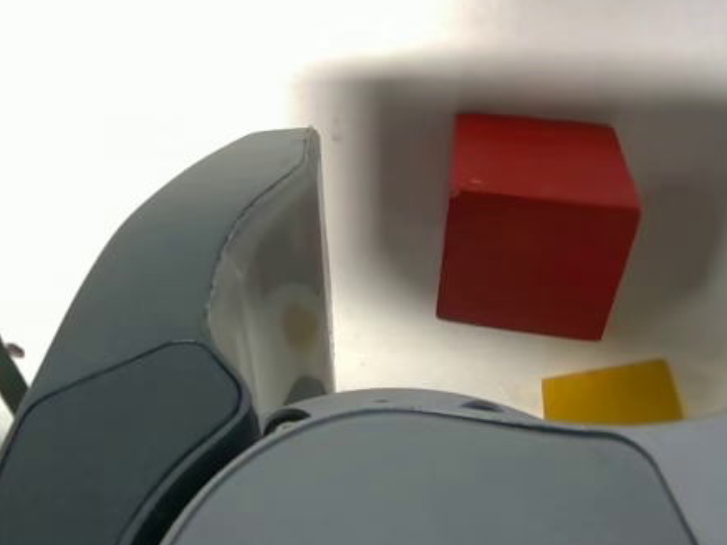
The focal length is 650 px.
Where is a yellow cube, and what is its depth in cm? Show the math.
Location: (615, 390)
Opposite edges: (542, 404), (675, 389)
Span in pixels = √((675 - 542)² + (404 - 389)²) = 134 px
Real span ≈ 4.1 cm
Depth = focal length × real span / span in pixels = 650 × 4.1 / 134 = 19.9 cm
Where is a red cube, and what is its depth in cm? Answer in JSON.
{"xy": [537, 226], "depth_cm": 14.5}
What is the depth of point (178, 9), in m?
0.176
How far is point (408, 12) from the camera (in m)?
0.163
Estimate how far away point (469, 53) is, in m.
0.165
